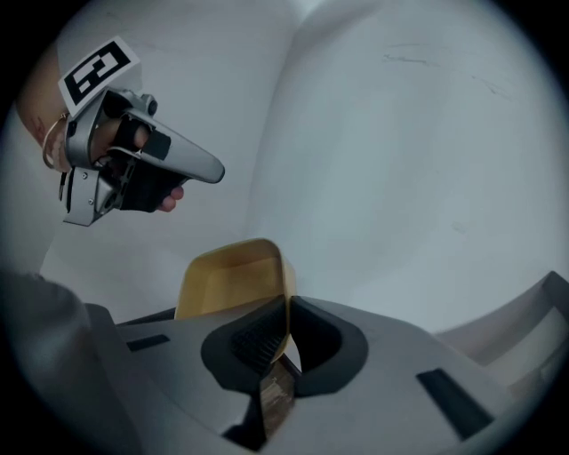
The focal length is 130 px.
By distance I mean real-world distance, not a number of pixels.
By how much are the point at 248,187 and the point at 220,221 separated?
12.9 centimetres

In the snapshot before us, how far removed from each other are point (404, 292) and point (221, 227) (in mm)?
440

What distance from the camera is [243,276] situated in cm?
15.5

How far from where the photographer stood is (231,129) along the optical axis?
0.876 feet

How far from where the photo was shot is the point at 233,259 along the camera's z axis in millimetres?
156

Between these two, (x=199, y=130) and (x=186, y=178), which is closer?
(x=186, y=178)

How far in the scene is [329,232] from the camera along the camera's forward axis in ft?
0.742

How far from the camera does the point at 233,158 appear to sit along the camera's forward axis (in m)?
0.307

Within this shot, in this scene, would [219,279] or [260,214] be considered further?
[260,214]

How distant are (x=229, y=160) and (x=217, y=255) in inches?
10.26

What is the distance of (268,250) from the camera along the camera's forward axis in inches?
5.73

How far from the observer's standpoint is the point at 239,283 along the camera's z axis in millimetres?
153

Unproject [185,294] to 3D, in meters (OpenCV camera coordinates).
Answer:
(-0.133, 0.089, 0.142)

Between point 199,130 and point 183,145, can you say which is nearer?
point 183,145

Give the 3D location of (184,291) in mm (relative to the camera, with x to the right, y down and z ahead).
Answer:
(-135, 84, 144)

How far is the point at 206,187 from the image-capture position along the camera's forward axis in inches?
11.85

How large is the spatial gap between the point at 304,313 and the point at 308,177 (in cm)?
21.9

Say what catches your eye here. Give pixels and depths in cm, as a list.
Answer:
- container [231,280]: 15.7 cm
